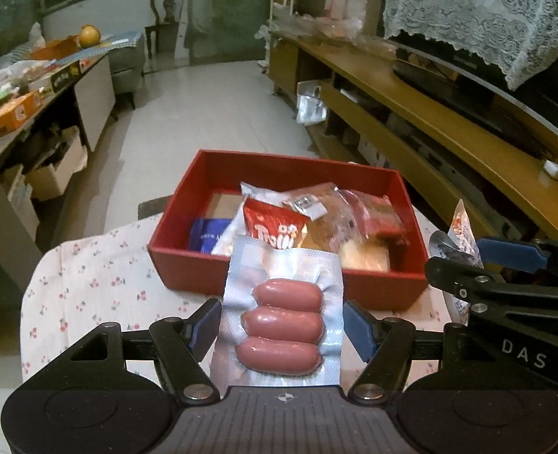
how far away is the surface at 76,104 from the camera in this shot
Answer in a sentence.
The surface at 76,104 sits about 0.722 metres away.

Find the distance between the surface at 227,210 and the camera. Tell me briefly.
0.401 metres, roughly.

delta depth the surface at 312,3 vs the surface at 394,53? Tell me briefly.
Roughly 0.297 metres.

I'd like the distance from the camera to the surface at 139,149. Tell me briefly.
1.085 metres or so.

